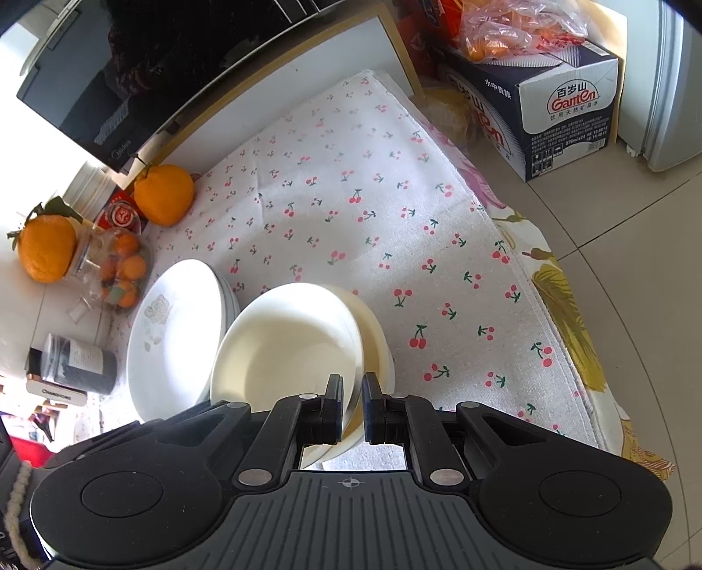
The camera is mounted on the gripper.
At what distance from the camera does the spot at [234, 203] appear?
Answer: About 393 millimetres from the camera.
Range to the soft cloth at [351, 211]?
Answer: Estimated at 301 millimetres.
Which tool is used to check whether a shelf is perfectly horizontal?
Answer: A spirit level
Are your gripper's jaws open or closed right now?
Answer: Nearly closed, on the bowl's rim
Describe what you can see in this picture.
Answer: A black gripper is at the rim of a cream-coloured bowl on a table covered with a cherry-patterned cloth, with white plates, oranges and a jar of small orange fruit nearby and a box on the tiled floor beyond.
